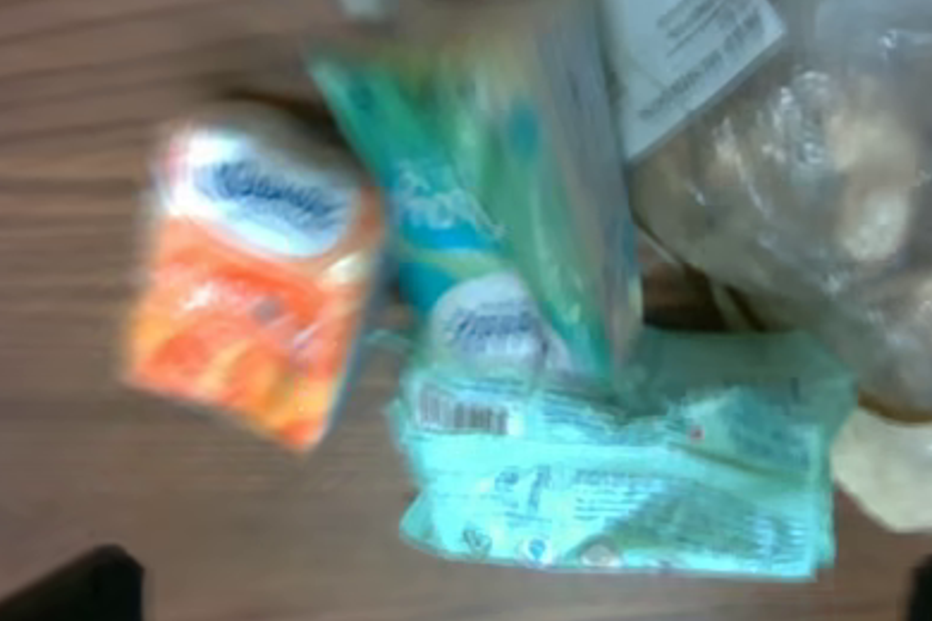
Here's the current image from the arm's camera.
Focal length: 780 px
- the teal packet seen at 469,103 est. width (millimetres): 48
